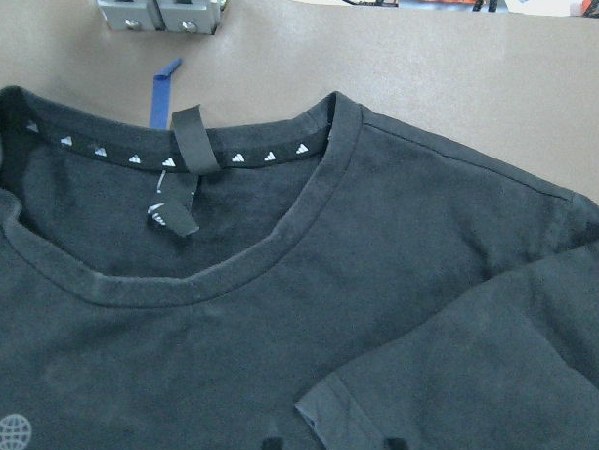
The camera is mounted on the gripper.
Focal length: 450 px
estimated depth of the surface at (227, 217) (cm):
24.8
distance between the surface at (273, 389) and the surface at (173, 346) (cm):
5.5
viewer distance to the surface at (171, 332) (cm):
23.2
